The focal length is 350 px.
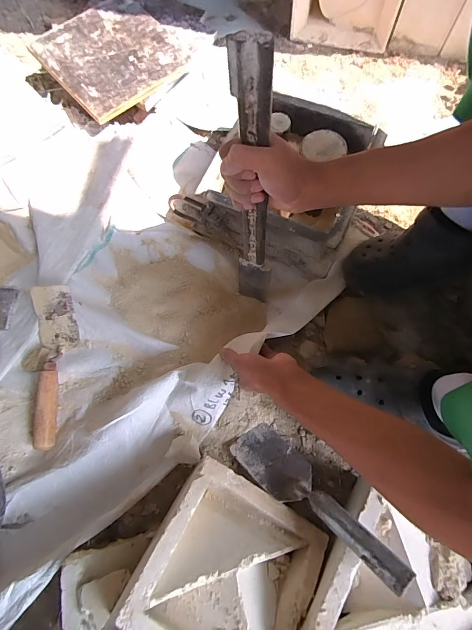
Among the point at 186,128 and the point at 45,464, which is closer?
the point at 45,464

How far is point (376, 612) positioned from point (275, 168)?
0.505 m

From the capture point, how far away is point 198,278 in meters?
0.634

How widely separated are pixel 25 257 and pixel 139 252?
0.209 m

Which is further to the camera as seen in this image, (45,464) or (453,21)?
(453,21)

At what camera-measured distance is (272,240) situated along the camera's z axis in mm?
621

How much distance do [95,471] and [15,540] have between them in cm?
14.9

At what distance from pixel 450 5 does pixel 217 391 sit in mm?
813

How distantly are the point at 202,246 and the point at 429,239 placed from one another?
1.232 feet

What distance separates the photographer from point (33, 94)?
2.410 ft

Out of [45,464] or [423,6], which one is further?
[423,6]

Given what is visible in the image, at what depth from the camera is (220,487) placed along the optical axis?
477mm

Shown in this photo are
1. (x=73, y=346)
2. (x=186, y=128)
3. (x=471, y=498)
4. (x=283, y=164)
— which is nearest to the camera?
(x=471, y=498)

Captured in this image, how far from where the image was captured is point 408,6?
65.8 centimetres

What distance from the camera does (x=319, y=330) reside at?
1.929 feet

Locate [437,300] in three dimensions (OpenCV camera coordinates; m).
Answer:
(0.349, -0.025, 0.609)

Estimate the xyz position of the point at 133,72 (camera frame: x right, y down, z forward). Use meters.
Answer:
(-0.201, -0.475, 0.689)

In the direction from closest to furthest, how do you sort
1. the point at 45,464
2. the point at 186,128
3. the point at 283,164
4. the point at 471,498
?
the point at 471,498 < the point at 283,164 < the point at 45,464 < the point at 186,128

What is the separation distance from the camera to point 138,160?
683 millimetres

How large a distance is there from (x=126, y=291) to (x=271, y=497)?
0.406 metres

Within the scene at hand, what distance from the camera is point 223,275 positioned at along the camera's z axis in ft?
2.108

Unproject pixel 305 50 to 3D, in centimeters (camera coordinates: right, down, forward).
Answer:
(14.8, -56.4, 75.1)

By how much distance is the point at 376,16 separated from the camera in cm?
68.9
